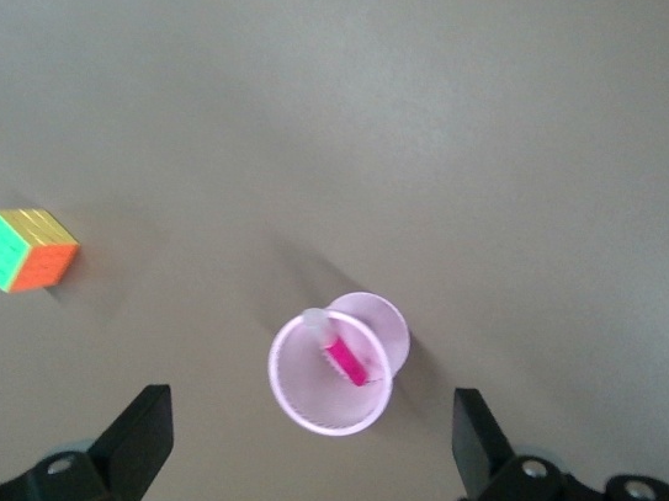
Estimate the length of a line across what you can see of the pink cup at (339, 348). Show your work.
Real span: about 12.4 cm
Opposite edges: (306, 429), (363, 293)
Span in pixels = sqrt((363 - 306)^2 + (429 - 293)^2) = 147 px
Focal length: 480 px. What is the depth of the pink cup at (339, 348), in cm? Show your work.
Distance = focal length * real span / span in pixels = 480 * 12.4 / 147 = 40.5 cm
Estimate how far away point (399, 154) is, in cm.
40.8
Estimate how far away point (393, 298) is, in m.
0.418
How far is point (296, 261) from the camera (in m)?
0.442
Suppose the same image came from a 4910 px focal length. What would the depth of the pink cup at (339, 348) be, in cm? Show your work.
Distance = focal length * real span / span in pixels = 4910 * 12.4 / 147 = 414.2 cm
